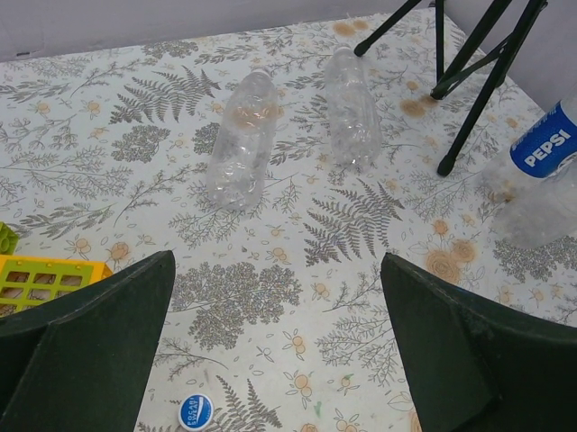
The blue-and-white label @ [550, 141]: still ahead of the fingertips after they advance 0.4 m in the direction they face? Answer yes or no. no
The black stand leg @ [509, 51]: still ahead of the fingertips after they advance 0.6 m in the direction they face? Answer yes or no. no
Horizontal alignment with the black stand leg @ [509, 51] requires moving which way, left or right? right
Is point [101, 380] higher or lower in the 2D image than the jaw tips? lower
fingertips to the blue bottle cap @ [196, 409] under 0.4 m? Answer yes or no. yes
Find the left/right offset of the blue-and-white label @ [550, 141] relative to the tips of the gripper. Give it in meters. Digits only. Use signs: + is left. -0.295
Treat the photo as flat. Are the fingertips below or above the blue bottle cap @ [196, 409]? above
